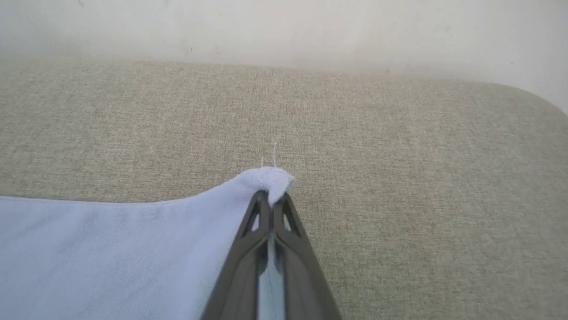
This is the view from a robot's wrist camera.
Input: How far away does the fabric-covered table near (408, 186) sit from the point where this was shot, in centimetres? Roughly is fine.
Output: 18 cm.
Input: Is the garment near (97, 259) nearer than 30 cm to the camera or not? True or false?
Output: true
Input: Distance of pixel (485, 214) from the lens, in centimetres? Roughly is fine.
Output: Estimated at 18 cm.
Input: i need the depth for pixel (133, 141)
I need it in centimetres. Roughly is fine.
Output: 18 cm.
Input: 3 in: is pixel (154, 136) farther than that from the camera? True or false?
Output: true
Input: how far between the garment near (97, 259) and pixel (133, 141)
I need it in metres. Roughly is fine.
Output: Somewhere around 0.08 m.
